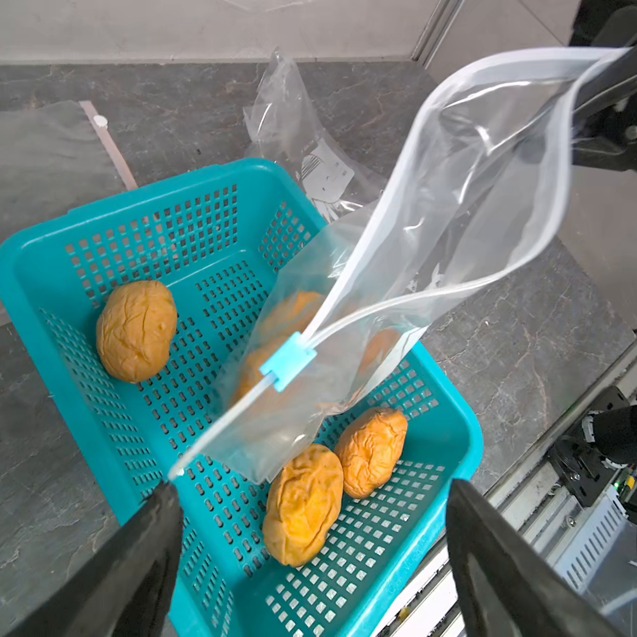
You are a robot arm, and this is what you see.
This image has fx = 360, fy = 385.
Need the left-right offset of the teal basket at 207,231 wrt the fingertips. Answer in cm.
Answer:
Left by 12 cm.
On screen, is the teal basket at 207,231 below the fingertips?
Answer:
No.
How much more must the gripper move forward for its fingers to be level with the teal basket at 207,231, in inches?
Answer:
12 in.
